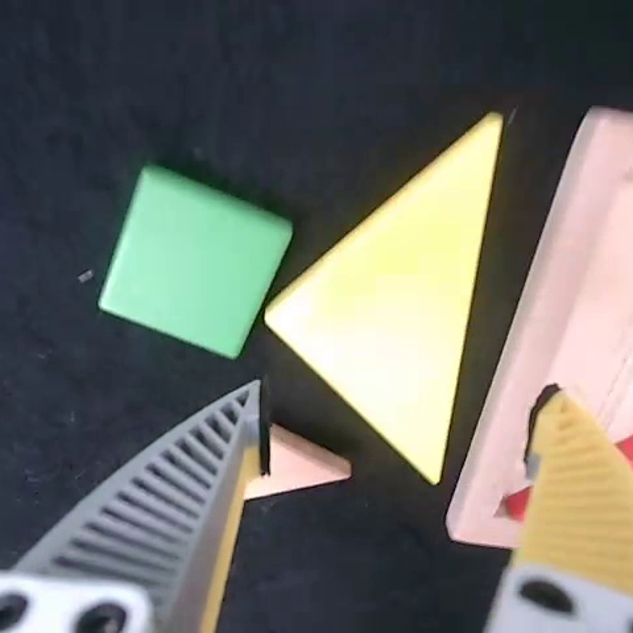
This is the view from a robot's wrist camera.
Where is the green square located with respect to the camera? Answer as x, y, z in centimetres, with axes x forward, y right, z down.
(13.6, -2.3, -1.1)
